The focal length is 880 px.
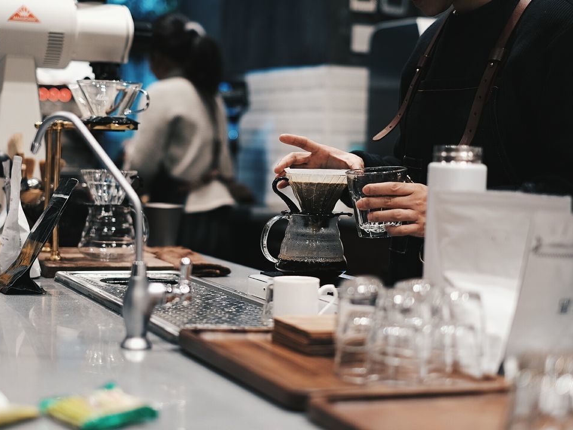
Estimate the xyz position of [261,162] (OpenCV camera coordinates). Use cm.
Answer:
(-16, -33, 553)

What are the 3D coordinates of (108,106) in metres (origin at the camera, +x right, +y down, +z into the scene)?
(-0.48, -0.29, 2.35)

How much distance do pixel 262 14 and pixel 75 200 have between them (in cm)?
291

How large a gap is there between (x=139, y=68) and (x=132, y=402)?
685 centimetres

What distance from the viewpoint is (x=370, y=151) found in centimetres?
462

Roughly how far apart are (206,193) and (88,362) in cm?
284

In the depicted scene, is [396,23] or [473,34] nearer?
[473,34]

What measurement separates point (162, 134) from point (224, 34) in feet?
6.66

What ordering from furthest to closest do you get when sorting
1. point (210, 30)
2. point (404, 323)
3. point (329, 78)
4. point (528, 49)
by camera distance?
point (210, 30), point (329, 78), point (528, 49), point (404, 323)

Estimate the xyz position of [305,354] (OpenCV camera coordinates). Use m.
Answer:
(0.03, 0.21, 1.33)

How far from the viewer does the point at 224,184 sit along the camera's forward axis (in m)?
4.26

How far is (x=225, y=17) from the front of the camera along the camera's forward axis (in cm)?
590

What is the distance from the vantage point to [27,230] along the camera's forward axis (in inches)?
87.6

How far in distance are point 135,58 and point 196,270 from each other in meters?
3.85

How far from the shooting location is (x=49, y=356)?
4.61ft

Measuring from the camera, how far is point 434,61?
224 centimetres

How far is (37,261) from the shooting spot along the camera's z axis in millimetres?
2330

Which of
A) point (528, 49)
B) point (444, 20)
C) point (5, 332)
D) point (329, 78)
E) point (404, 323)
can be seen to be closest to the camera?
point (404, 323)

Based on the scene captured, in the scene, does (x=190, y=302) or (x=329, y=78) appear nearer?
(x=190, y=302)

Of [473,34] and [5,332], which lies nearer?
[5,332]

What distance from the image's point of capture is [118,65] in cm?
281

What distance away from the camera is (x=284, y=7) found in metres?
5.20

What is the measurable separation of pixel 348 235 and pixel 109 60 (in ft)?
5.59
